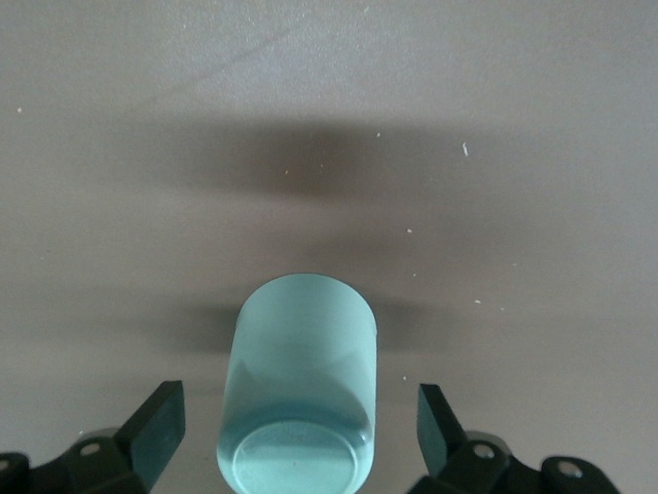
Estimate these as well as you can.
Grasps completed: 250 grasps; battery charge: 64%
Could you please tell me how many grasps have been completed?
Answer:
250 grasps have been completed.
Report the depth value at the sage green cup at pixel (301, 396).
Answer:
13 centimeters.
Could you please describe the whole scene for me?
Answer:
A pale blue-green, rounded cylindrical object sits on a plain greyish surface with soft shadows and a few small light specks. Two black gripper fingers reach in from the lower left and lower right corners, one on either side of it.
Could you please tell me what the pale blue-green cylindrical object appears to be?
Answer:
It looks like a cup.
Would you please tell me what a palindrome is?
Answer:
A palindrome is a word or phrase that reads the same forwards and backwards, such as "level".
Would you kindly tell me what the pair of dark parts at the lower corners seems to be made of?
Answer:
They seem to be made of black plastic or metal, with what look like screws or bolts in them.
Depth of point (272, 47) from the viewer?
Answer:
16 centimeters.
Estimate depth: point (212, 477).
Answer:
25 centimeters.
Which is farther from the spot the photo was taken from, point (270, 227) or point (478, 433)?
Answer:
Point (478, 433).
